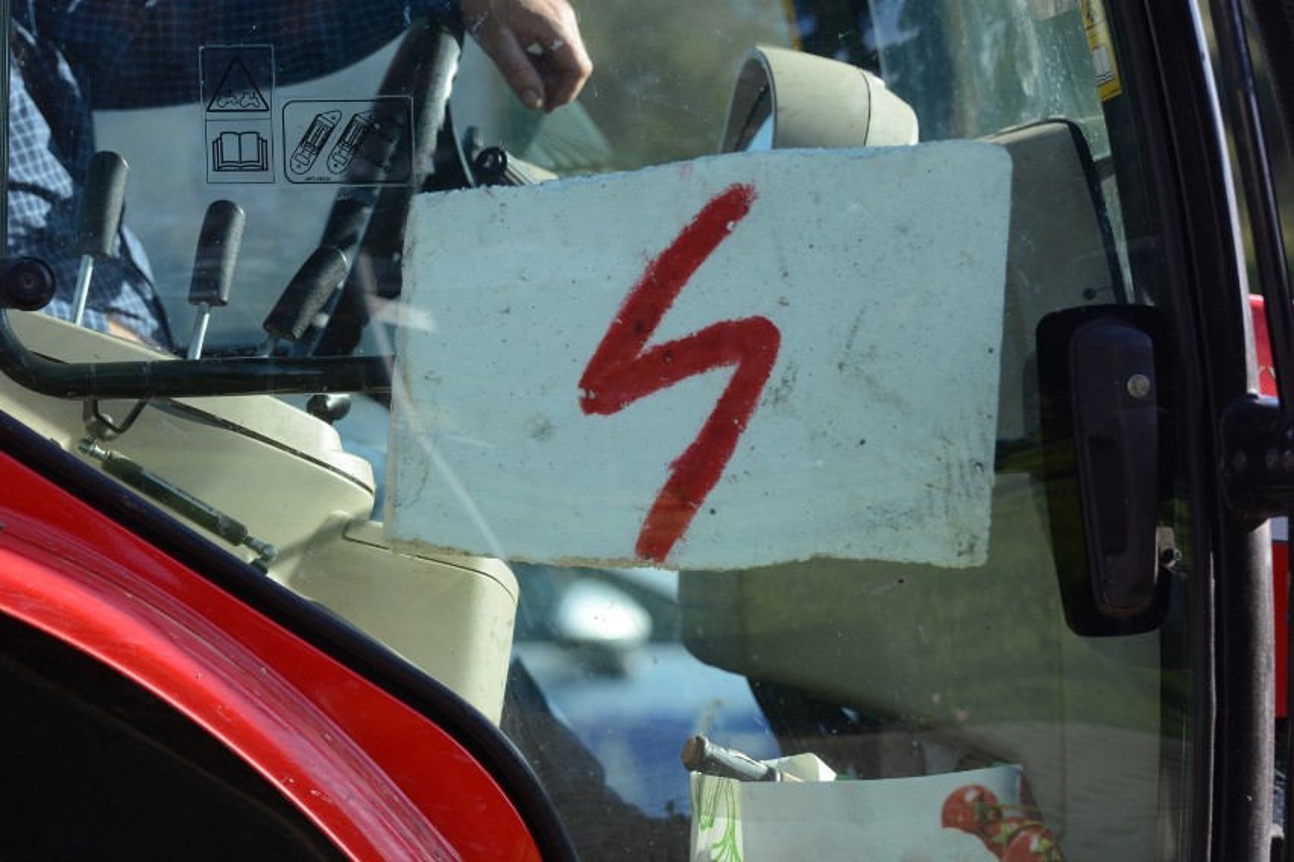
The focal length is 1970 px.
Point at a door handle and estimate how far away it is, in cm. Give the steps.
Location: (1118, 462)
Opposite edges: (1109, 319), (1124, 613)
Size in the image = √((1124 - 1109)² + (613 - 319)²) = 294 px
True size ≈ 29.0 cm
Distance = focal length · true size / size in the image = 1970 · 29.0 / 294 = 194.3 cm
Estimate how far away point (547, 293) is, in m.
1.91
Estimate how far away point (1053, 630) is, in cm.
201.1
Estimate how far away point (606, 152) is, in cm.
197.2
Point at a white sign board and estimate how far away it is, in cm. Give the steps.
Location: (710, 360)
Opposite edges: (395, 401), (1001, 328)
Size in the image = √((1001 - 395)² + (401 - 328)²) = 610 px
True size ≈ 59.0 cm
Distance = focal length · true size / size in the image = 1970 · 59.0 / 610 = 190.5 cm
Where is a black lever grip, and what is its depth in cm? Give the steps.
Location: (102, 205)
Opposite edges: (93, 257), (111, 152)
Size in the image = √((111 - 93)² + (257 - 152)²) = 107 px
True size ≈ 10.6 cm
Distance = focal length · true size / size in the image = 1970 · 10.6 / 107 = 195.2 cm
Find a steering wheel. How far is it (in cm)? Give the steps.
Location: (389, 205)
Opposite edges: (334, 354), (453, 17)
Size in the image = √((453 - 334)² + (354 - 17)²) = 357 px
True size ≈ 35.7 cm
Distance = focal length · true size / size in the image = 1970 · 35.7 / 357 = 197.0 cm
